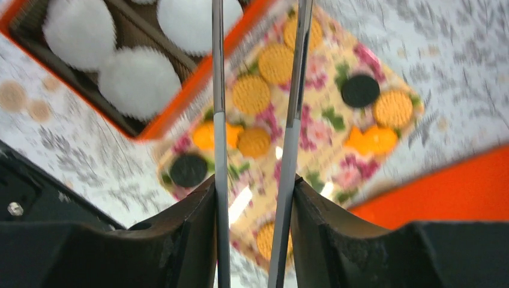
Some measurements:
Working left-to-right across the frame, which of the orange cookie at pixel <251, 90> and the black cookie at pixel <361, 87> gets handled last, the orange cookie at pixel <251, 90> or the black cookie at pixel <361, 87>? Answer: the black cookie
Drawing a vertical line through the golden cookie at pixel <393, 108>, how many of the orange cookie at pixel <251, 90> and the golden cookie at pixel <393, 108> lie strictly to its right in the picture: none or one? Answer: none
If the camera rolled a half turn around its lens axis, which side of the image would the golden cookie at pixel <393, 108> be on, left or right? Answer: left
